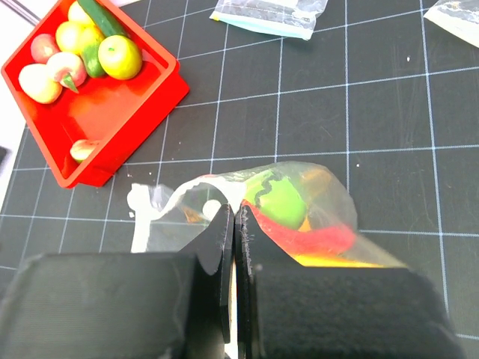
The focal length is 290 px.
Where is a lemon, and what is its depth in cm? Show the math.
Pixel: (69, 31)
Opposite edges: (66, 51), (72, 22)
Apparent size = sqrt((72 - 66)^2 + (51 - 22)^2) = 30 px
Real size: about 6.6 cm
Depth = focal length * real size / apparent size = 290 * 6.6 / 30 = 63.8 cm
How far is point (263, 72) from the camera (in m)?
0.50
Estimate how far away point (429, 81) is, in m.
0.39
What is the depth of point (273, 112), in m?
0.47
